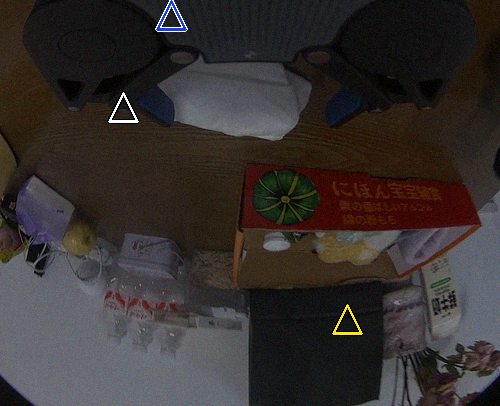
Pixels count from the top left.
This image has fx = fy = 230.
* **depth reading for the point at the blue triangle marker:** 4.0 cm
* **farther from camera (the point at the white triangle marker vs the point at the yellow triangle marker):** The point at the yellow triangle marker
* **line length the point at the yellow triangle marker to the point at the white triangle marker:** 43.8 cm
